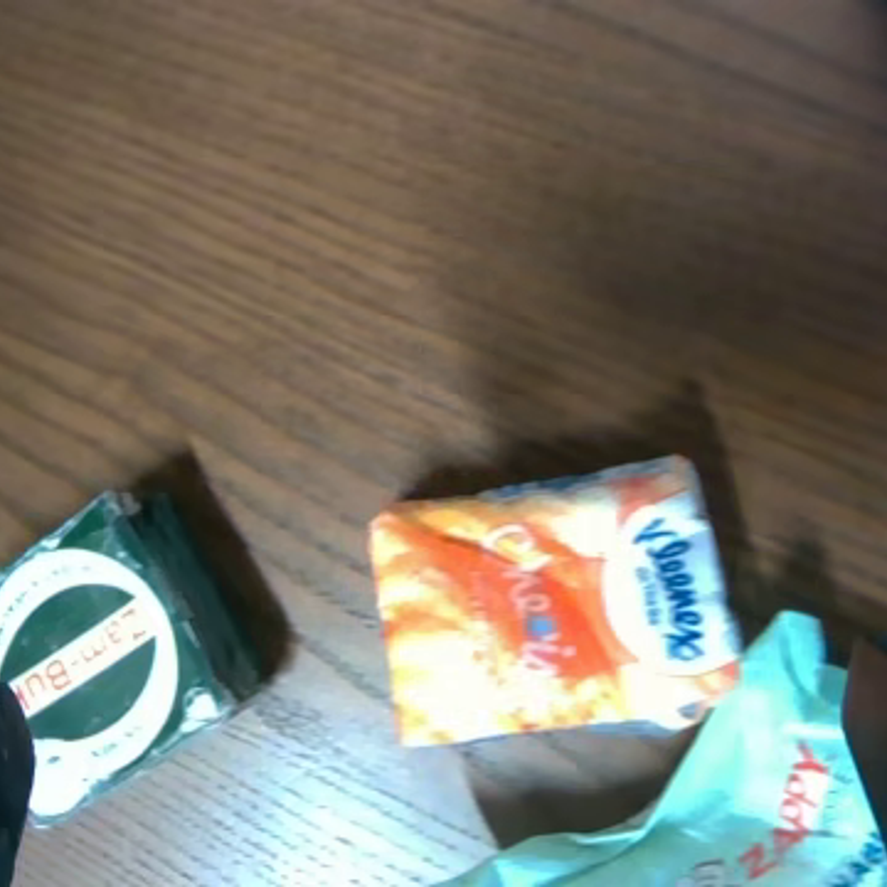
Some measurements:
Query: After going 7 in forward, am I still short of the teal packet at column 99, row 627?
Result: No
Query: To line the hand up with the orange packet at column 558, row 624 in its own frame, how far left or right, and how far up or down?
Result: Right 1.2 in, then down 1.3 in
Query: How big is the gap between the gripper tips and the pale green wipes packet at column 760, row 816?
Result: Approx. 4.2 in
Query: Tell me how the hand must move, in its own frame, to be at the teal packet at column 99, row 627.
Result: Left 3.0 in, then down 2.0 in, then forward 3.4 in
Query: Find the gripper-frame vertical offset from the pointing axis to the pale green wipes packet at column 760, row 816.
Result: Down 2.6 in
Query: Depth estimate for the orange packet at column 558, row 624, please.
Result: Approx. 6.5 in
